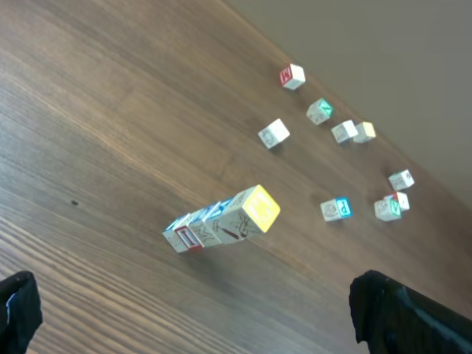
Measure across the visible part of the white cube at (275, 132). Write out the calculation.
Actual size ≈ 3.9 cm
Endpoints: (263, 142), (284, 126)
Size in the image = √((284 - 263)² + (142 - 126)²) = 26 px
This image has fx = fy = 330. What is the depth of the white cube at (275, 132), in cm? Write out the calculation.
Depth = focal length · actual size / size in the image = 330 · 3.9 / 26 = 49.5 cm
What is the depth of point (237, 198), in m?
0.28
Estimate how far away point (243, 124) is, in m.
0.50
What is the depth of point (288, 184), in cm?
50.9
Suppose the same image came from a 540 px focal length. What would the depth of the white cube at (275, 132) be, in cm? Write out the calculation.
Depth = focal length · actual size / size in the image = 540 · 3.9 / 26 = 81.0 cm
